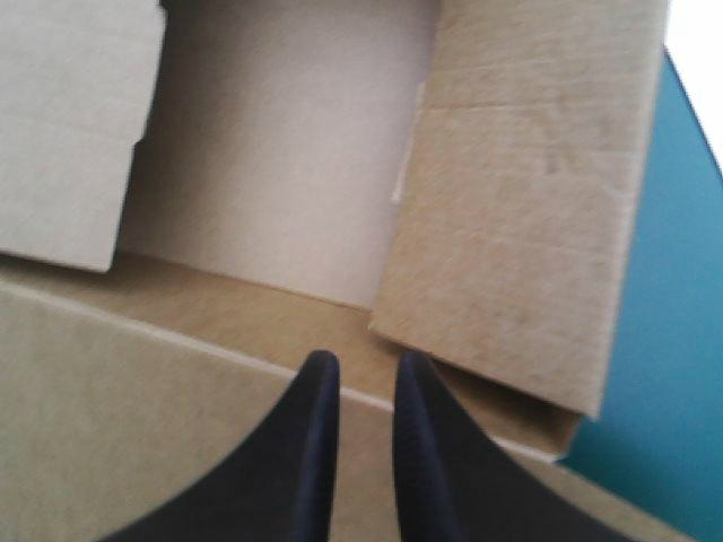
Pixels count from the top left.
Prompt: How distant is the brown board at (282, 171) from the spot at (394, 188)? In millimeters, please.
Response: Straight line: 65 millimeters.

Prompt: If I'm looking through this camera, how far away is the brown board at (282, 171)? In millimeters, please.
Response: It's about 317 millimeters away.

Prompt: How far would I have to move to get from the spot at (717, 246) to the spot at (277, 129) in a straight line? In millimeters, please.
Response: The distance is about 232 millimeters.

Prompt: Depth check: which is nearer the camera, the spot at (328, 479) or the spot at (629, 424)?
Response: That would be the spot at (328, 479).

Prompt: Of the spot at (717, 246) and the spot at (183, 115), which is a longer way from the camera?
Response: Probably the spot at (183, 115).

Prompt: How far away does the spot at (314, 377) sit from the point where this was shot? In millimeters, please.
Response: It's roughly 103 millimeters from the lens.

Prompt: What's the camera depth reading for the spot at (277, 129)? In millimeters, please.
Response: I'd estimate 320 millimeters.

Prompt: depth of the spot at (394, 188)
In millimeters, please.
Response: Roughly 303 millimeters.

